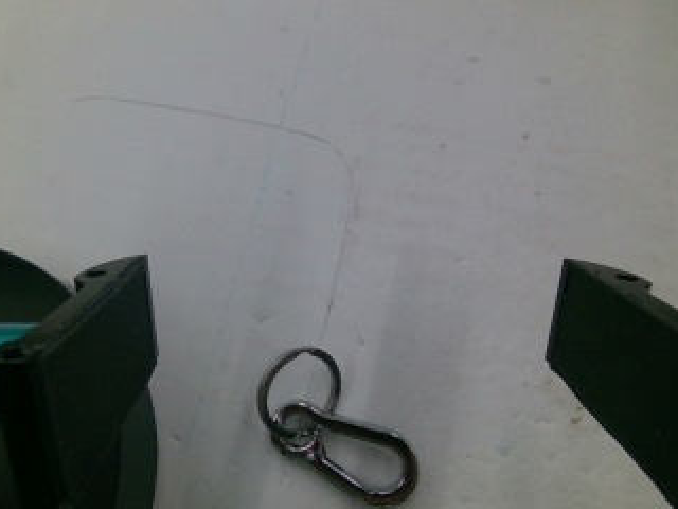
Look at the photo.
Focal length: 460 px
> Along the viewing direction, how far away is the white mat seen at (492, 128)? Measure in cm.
It's roughly 19.7 centimetres from the lens.
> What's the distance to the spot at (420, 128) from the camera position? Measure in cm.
The camera is 19.6 centimetres from the spot at (420, 128).
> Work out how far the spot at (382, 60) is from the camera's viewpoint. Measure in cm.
Estimated at 20.8 centimetres.
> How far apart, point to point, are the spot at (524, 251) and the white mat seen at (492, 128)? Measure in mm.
Just about 55 millimetres.
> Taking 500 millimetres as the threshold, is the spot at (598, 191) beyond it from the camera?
No.
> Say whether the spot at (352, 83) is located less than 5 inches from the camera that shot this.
No.
